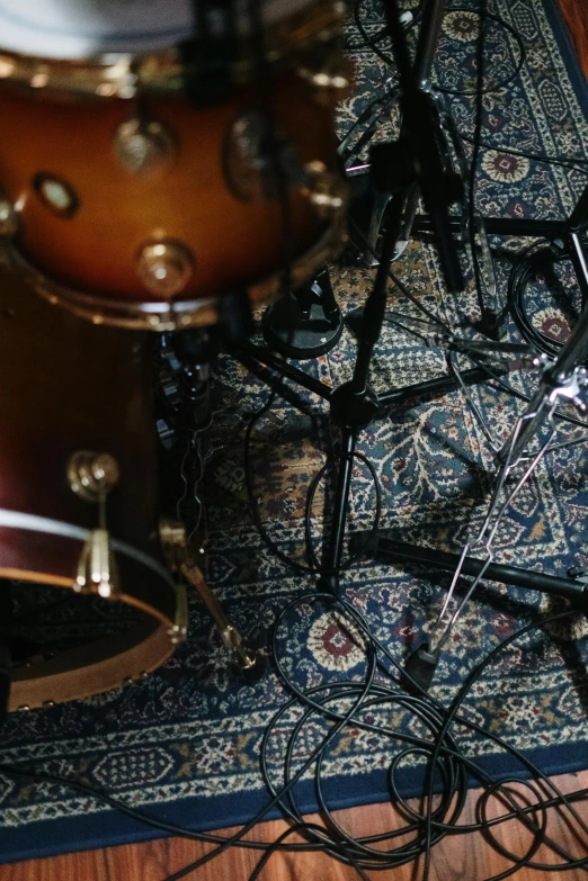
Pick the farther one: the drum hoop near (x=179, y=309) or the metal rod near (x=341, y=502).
metal rod
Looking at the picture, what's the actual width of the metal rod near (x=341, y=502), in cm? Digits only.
2.0
